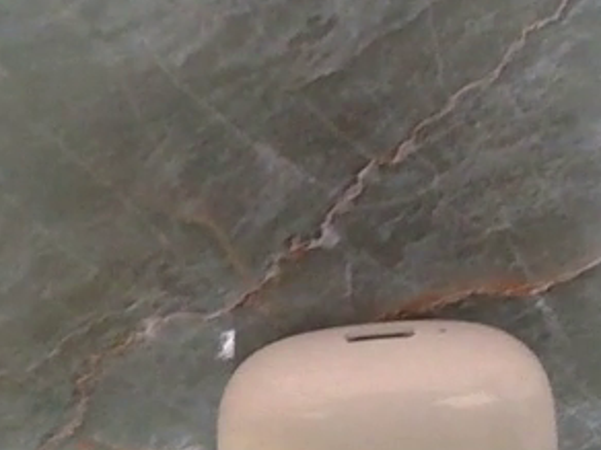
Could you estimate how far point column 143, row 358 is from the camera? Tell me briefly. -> The camera is 117 millimeters from point column 143, row 358.
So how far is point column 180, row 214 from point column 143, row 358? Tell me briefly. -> About 23 millimeters.
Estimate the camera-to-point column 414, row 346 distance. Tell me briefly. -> It's about 102 millimeters away.
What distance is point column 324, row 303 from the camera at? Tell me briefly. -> About 113 millimeters from the camera.
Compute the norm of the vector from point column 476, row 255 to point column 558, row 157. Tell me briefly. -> The distance is about 17 millimeters.
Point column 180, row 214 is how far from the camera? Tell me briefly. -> About 110 millimeters.
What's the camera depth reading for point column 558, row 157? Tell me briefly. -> That's 106 millimeters.
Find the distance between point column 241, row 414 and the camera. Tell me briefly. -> Looks like 104 millimeters.
